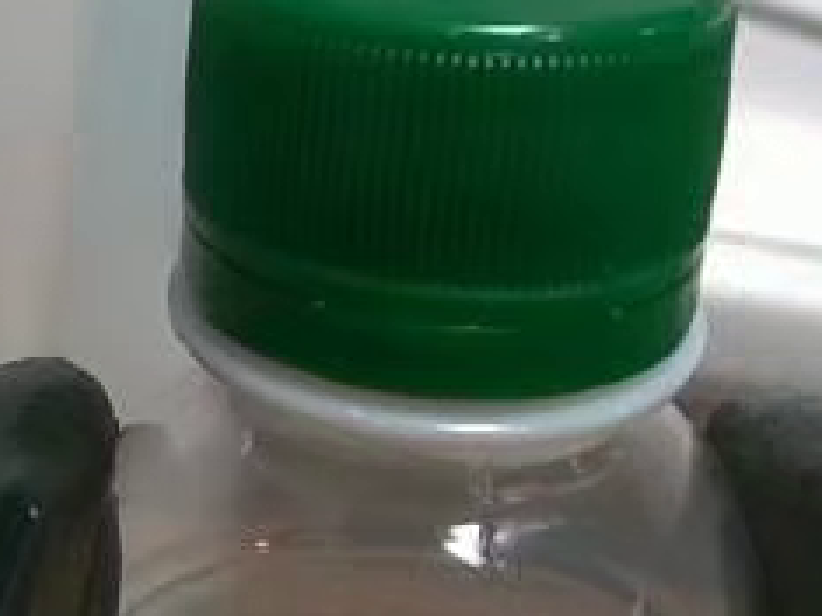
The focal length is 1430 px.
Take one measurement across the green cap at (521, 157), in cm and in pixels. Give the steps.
Physical span ≈ 2.9 cm
Opposite edges: (186, 124), (715, 177)
Span in the image = sqrt((715 - 186)^2 + (177 - 124)^2) = 532 px
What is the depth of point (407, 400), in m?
0.075
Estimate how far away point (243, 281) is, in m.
0.077
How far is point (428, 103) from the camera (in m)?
0.068
